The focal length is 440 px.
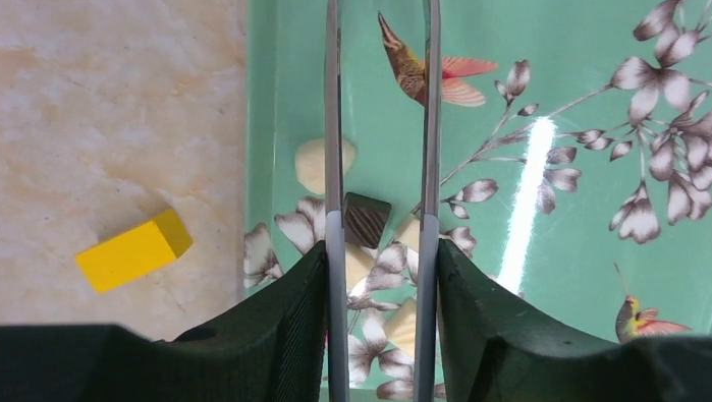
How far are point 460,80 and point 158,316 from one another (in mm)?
228

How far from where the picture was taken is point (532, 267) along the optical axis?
26.2cm

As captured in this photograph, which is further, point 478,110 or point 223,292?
point 223,292

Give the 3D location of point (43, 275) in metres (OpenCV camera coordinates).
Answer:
(-0.186, 0.044, 0.272)

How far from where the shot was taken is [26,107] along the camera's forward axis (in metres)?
0.247

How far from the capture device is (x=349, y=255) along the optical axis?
24.5 centimetres

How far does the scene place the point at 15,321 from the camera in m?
0.280

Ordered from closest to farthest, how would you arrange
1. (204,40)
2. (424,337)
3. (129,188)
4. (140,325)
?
1. (424,337)
2. (204,40)
3. (129,188)
4. (140,325)

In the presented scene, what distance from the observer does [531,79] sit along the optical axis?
233 mm

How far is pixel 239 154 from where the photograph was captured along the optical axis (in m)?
0.252

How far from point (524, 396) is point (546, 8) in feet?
0.740

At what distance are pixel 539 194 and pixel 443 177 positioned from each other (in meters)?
0.058

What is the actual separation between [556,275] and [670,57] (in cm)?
13.9

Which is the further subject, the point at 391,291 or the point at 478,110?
the point at 391,291

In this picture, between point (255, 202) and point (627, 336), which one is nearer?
point (255, 202)

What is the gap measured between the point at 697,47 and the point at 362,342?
25.7 cm

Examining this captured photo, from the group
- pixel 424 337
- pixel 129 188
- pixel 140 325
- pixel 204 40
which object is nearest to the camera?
pixel 424 337

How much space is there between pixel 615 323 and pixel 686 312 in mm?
47

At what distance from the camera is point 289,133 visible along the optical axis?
0.245 meters

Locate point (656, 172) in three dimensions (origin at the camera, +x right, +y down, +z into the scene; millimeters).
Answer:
(176, -17, 245)

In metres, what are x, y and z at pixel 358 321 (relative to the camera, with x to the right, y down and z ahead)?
(0.002, 0.074, 0.273)

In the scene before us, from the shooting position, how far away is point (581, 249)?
0.258 metres

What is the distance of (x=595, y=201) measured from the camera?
250 millimetres
